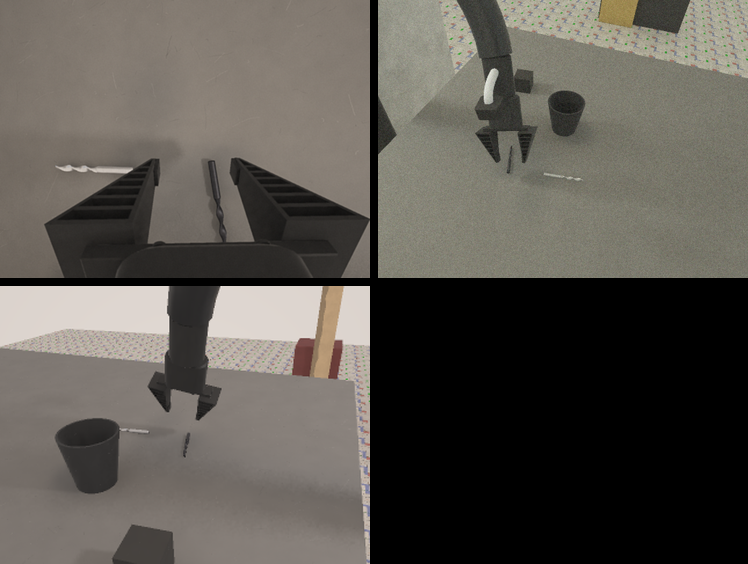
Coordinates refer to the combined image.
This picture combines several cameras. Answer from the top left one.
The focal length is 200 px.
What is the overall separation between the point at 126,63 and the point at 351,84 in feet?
0.636

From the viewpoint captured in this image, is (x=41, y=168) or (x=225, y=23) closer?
(x=225, y=23)

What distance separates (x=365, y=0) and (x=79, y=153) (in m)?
0.281

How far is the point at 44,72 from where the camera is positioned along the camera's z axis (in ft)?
0.684

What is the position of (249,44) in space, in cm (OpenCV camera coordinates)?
(5.6, -8.2, 17.1)

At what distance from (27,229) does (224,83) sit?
251 millimetres

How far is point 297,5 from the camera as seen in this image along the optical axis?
164 mm

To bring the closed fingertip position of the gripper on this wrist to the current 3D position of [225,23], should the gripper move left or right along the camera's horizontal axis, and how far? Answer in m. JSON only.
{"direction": "right", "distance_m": 0.029}

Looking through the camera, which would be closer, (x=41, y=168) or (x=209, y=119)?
(x=209, y=119)

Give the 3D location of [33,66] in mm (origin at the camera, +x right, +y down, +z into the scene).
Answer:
(-162, -78, 211)

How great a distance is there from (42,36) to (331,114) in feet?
0.941

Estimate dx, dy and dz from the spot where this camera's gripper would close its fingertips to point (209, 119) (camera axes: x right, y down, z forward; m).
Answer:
(0.015, -0.036, 0.041)

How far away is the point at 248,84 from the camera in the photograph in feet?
0.559

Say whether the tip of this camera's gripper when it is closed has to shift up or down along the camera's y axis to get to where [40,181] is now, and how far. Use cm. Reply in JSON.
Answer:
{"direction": "down", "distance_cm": 2.6}

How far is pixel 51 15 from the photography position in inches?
8.19

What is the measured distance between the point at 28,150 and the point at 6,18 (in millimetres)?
148

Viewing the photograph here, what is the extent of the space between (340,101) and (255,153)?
0.255 feet

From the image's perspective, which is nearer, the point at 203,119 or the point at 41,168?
the point at 203,119

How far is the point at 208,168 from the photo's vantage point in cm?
17.6

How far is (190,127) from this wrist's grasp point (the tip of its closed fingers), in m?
0.053

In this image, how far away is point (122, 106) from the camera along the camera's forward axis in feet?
0.629

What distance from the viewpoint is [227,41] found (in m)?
0.174

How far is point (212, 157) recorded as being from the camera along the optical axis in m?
0.175

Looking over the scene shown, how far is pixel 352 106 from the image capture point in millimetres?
156

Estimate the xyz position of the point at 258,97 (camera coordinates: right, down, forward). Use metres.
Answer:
(0.063, -0.035, 0.169)
